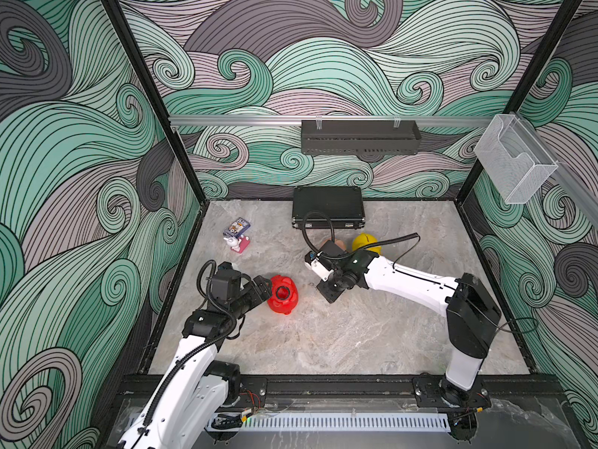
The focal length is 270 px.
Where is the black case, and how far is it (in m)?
(326, 207), 1.145 m
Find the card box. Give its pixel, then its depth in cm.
(240, 225), 112.2 cm
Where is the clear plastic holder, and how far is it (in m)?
(512, 159), 0.806 m
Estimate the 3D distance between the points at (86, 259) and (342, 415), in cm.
75.4
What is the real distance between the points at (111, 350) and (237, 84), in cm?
86.9
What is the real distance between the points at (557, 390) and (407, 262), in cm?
53.3
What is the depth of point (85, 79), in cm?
65.6
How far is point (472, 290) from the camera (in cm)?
50.7
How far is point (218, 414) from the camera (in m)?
0.722
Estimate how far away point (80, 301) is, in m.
0.646
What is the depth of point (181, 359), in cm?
49.2
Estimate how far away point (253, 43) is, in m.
0.808
